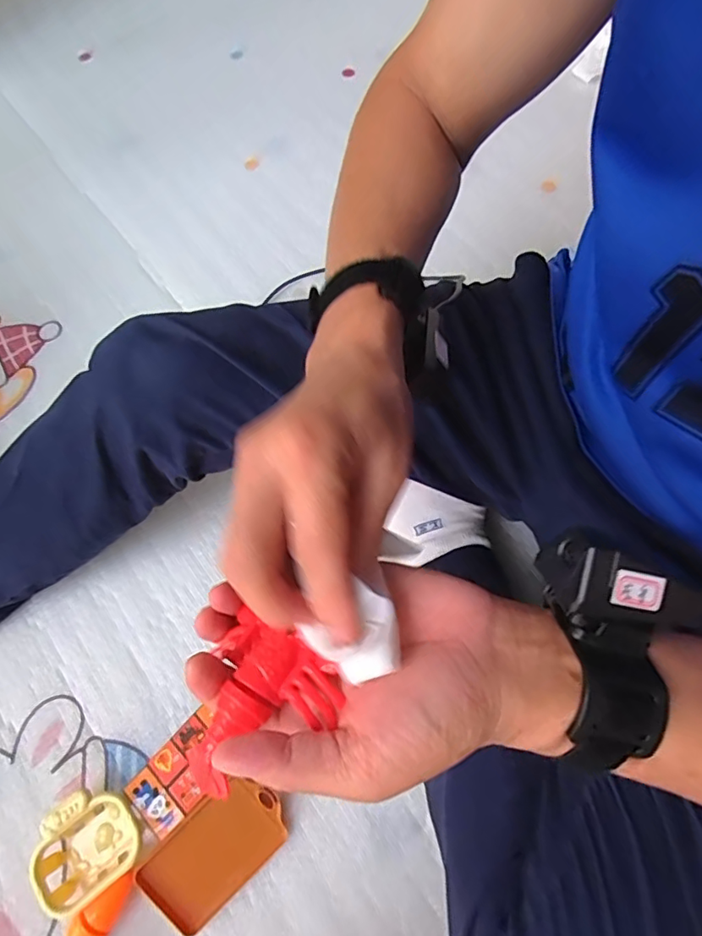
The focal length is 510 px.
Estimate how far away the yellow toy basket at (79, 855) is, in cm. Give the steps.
Edges: (32, 888), (132, 809)
Actual size ≈ 11.4 cm
Apparent size = √((132 − 32)² + (888 − 809)²) = 127 px
Depth = focal length × actual size / apparent size = 510 × 11.4 / 127 = 45.8 cm
